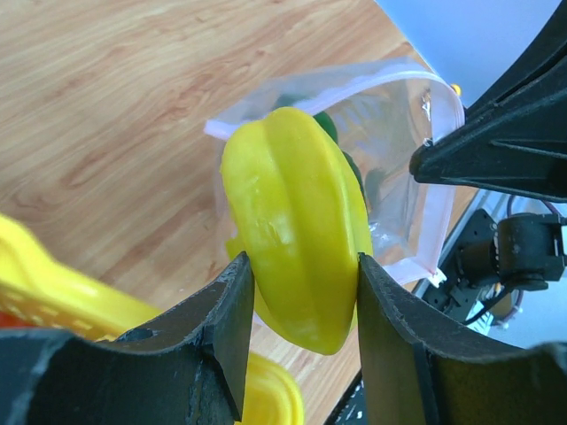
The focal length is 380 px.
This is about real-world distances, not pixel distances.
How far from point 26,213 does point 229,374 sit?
13.60 inches

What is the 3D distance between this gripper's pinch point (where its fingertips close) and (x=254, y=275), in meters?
0.025

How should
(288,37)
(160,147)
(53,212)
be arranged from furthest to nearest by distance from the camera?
(288,37) → (160,147) → (53,212)

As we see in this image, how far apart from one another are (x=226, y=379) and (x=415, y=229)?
15.7cm

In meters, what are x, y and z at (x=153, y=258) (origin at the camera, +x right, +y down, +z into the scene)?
(-0.129, 0.046, 0.391)

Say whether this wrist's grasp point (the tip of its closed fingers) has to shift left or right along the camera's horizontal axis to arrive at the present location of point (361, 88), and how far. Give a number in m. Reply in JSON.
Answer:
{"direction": "right", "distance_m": 0.025}

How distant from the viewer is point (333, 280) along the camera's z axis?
0.126 meters

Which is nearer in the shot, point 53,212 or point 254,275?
point 254,275

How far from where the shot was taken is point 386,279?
4.44 inches

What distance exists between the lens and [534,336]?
1.854 ft

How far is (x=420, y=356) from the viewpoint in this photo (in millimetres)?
66

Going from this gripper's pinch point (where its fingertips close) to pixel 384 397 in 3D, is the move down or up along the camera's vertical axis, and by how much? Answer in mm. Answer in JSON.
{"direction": "down", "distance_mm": 29}

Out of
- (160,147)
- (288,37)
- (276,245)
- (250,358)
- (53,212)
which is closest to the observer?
(276,245)

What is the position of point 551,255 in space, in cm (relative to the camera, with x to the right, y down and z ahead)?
(30.5, 4.9, 41.1)

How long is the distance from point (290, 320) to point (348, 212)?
4.2 centimetres

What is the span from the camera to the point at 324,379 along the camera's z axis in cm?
42.4

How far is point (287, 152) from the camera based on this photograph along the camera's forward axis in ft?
0.427

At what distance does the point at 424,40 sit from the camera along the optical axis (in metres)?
0.689

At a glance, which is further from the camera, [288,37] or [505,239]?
[288,37]

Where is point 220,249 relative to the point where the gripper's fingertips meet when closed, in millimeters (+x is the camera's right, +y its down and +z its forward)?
(-77, 21, 270)

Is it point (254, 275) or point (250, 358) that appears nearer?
point (254, 275)

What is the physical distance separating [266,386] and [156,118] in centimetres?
34.8

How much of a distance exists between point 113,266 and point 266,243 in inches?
11.66

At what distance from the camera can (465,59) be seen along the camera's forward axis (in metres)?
0.666

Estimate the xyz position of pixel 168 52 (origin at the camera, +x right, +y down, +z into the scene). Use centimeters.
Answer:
(-13.4, -18.8, 45.9)

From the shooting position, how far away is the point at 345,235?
0.407 ft

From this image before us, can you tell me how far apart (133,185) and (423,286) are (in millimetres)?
379
